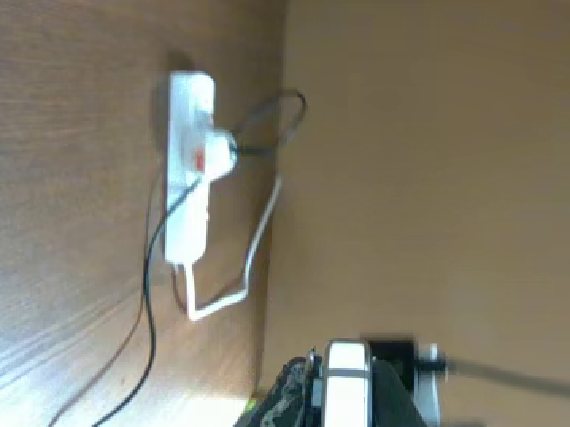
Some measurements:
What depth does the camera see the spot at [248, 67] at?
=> 75.3 cm
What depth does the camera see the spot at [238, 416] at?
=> 96.7 cm
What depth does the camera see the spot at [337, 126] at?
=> 91.4 cm
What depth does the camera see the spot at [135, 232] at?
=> 52.5 cm
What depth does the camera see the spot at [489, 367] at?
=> 91.6 cm
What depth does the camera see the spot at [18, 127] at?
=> 36.3 cm
